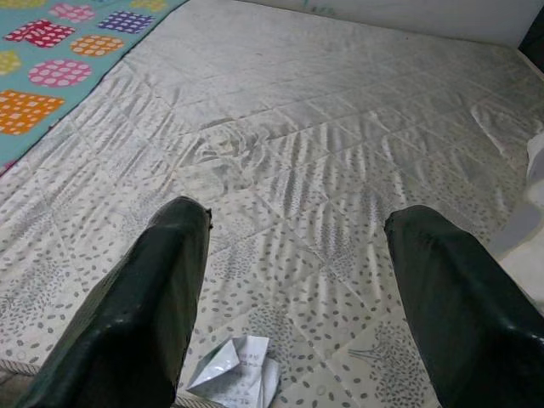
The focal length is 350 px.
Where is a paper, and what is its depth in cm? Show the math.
Pixel: (236, 376)
Edges: (195, 371), (279, 371)
Span in the image = 279 - 195 = 84 px
Actual span ≈ 9.2 cm
Depth = focal length · actual span / span in the image = 350 · 9.2 / 84 = 38.3 cm
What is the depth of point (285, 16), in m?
1.208
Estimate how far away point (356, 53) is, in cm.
106.0
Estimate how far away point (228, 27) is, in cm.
108.1
